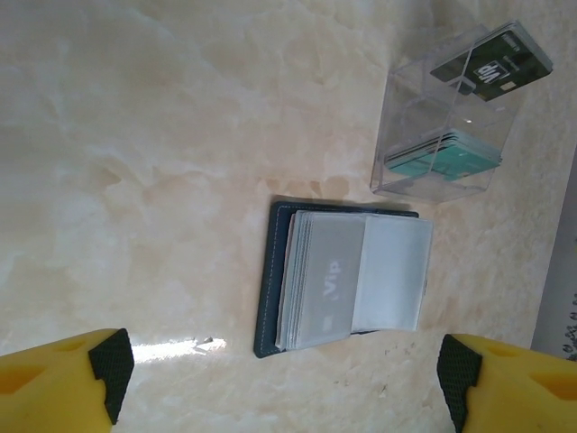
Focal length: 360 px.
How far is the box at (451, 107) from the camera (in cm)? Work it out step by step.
True span ≈ 14.2 cm
Endpoints: (436, 202), (464, 33)
Span in the image = √((464 - 436)² + (202 - 33)²) = 171 px
Distance = focal length × true span / span in the image = 360 × 14.2 / 171 = 29.9 cm
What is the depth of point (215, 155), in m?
0.195
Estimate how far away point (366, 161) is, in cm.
27.4
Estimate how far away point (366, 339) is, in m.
0.311
